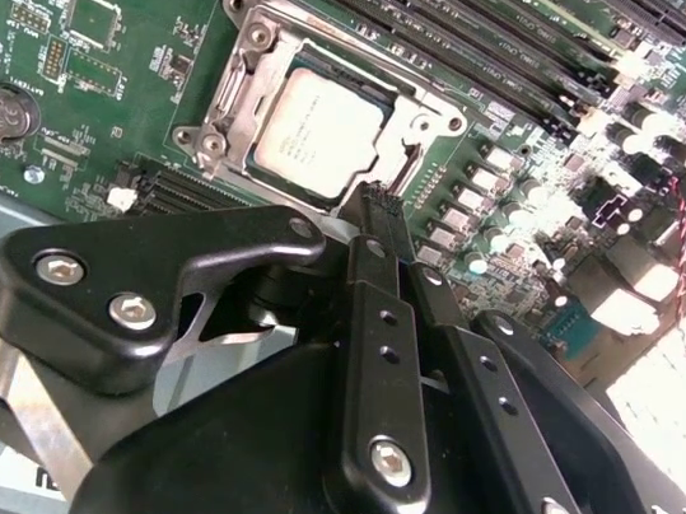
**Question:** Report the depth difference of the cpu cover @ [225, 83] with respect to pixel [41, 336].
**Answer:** 119 millimetres

